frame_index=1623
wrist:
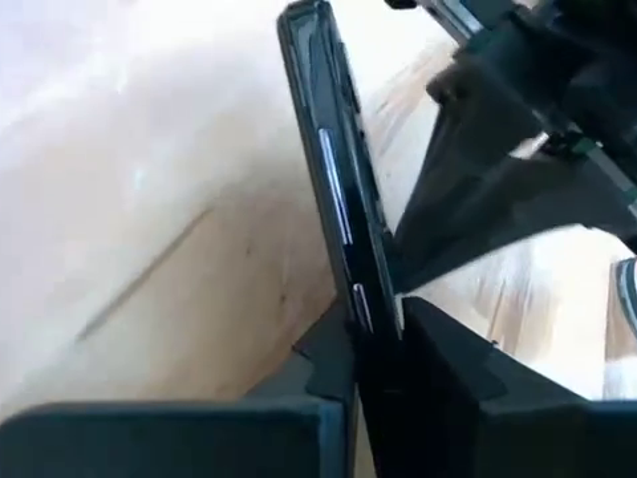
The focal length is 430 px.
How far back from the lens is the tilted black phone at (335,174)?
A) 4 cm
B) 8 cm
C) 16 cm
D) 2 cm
B)
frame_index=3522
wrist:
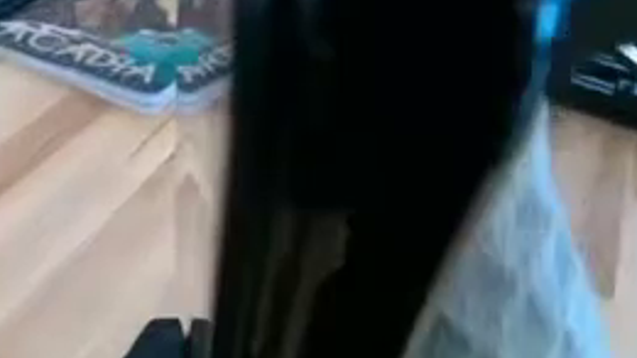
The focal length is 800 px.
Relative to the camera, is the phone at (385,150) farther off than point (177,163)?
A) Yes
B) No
B)
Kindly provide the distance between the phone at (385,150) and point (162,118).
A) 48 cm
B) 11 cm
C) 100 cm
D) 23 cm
A)
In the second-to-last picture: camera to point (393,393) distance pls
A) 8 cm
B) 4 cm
A)
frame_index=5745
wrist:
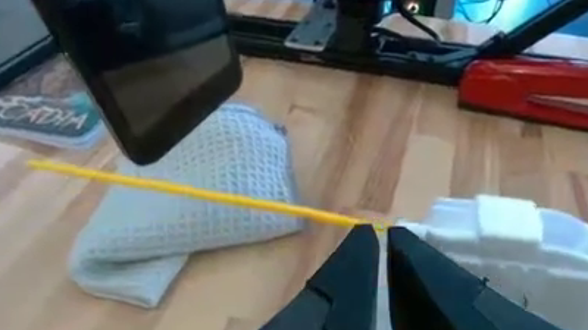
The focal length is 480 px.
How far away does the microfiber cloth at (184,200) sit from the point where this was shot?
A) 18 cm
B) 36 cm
B)
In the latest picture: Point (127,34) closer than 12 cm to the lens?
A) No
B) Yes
A)
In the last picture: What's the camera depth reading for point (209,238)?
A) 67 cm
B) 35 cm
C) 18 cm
B)
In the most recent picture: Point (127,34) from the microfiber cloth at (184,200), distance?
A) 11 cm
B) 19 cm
B)
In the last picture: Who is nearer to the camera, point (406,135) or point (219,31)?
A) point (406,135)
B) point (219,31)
B)
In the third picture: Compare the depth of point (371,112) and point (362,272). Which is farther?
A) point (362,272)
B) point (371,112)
B)
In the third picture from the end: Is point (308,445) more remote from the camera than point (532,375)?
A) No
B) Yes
A)
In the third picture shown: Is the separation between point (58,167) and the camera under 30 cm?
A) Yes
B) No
B)
